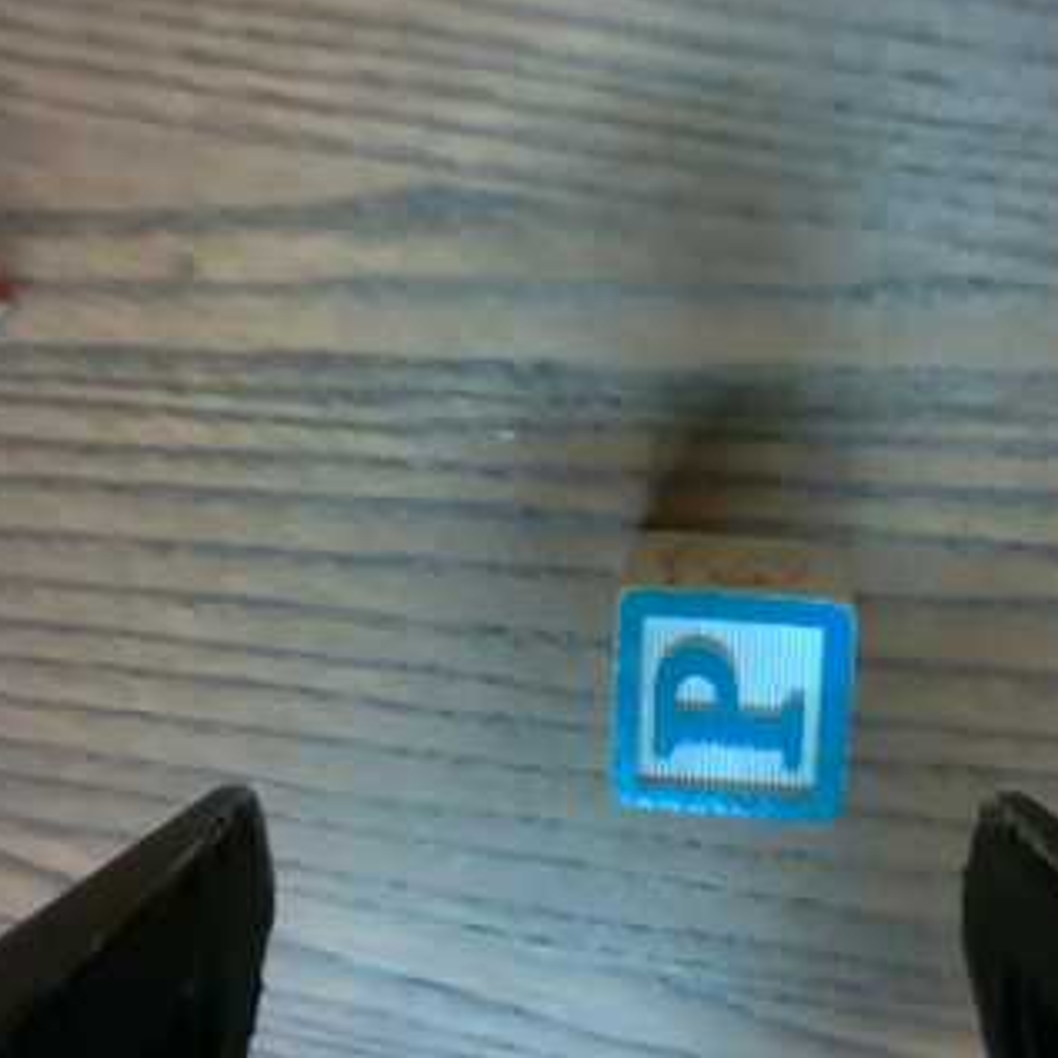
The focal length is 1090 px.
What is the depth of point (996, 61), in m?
0.15
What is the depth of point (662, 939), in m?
0.17
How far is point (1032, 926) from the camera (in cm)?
8.0
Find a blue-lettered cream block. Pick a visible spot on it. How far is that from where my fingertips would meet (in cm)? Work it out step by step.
Where the fingertips would meet: pixel (608, 850), depth ≈ 9.5 cm
Blue-lettered cream block: pixel (735, 635), depth ≈ 13.1 cm
Ahead = object depth − fingertip depth = 13.1 − 9.5 = 3.6 cm
Right of the fingertips ≈ 1.5 cm
Down from the fingertips ≈ -1.3 cm
Distance = √(ahead² + right² + down²) = √(3.6² + 1.5² + (-1.3)²) = 4.1 cm
